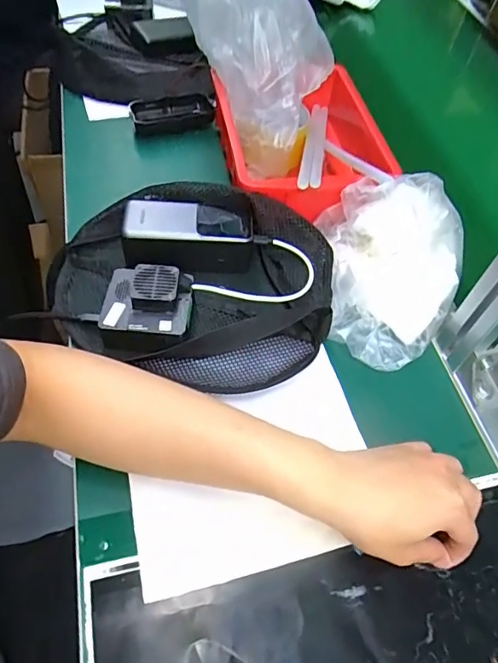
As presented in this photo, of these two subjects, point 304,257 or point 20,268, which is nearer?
point 304,257

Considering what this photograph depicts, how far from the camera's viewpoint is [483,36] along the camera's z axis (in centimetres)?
97.0

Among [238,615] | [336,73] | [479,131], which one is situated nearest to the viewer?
[238,615]

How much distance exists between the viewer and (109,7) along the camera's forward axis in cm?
81.9

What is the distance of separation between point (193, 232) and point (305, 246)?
0.12 metres

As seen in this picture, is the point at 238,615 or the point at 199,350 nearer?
the point at 238,615

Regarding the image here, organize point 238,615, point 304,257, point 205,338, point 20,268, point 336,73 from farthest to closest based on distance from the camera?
point 20,268
point 336,73
point 304,257
point 205,338
point 238,615

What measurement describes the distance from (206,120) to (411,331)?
0.39 m

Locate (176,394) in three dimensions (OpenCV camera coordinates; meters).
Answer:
(-0.049, 0.043, 0.333)

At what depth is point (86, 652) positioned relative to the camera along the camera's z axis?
0.32 m

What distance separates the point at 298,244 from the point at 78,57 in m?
0.57

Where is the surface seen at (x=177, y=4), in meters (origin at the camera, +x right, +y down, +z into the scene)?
(-0.114, -0.522, 0.777)

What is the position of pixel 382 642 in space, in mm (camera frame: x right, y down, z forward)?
(93, 215, 337)

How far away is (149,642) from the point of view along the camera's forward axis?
32.4 centimetres

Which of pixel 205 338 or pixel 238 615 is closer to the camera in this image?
pixel 238 615

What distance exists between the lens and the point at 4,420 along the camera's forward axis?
0.31 meters

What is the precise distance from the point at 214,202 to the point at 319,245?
117 mm

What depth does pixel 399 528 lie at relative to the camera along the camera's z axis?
314mm

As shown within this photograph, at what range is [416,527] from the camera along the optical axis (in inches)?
12.42

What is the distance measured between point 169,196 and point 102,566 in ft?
1.14

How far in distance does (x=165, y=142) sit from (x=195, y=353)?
0.35m

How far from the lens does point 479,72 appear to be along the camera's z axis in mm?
987

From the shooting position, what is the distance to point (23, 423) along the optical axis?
320 mm
